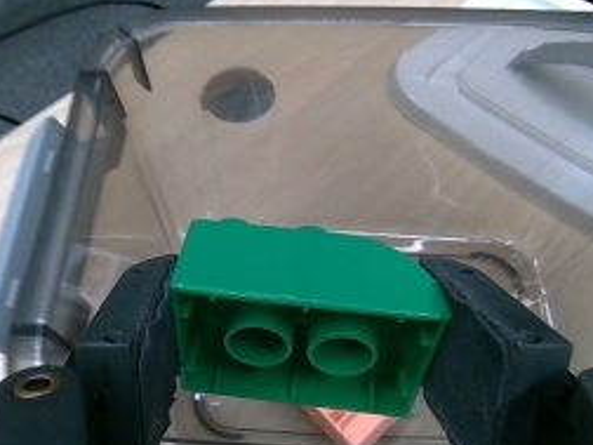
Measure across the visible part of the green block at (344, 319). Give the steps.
Actual span ≈ 4.8 cm
Edge pixels: (172, 299), (443, 332)
Span in pixels = √((443 − 172)² + (332 − 299)²) = 273 px
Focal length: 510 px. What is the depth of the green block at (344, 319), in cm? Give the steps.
Distance = focal length × actual span ÷ span in pixels = 510 × 4.8 ÷ 273 = 9.0 cm
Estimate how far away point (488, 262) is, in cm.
28.3
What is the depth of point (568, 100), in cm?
21.2
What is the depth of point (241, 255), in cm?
9.7
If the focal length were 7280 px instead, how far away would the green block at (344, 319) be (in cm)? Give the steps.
Distance = focal length × actual span ÷ span in pixels = 7280 × 4.8 ÷ 273 = 128.0 cm
